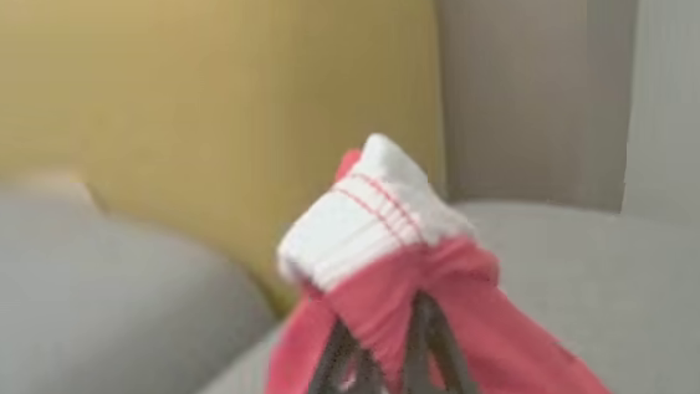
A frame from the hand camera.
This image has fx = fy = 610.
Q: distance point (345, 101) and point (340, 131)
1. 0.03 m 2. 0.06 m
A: 1
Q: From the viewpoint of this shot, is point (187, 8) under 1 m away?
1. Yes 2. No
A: 1
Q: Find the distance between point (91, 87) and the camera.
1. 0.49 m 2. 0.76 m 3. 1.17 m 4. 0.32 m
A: 2
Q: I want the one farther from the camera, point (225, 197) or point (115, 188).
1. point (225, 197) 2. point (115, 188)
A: 2
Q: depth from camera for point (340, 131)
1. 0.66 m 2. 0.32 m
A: 1
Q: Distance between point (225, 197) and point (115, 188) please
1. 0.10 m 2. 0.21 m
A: 2
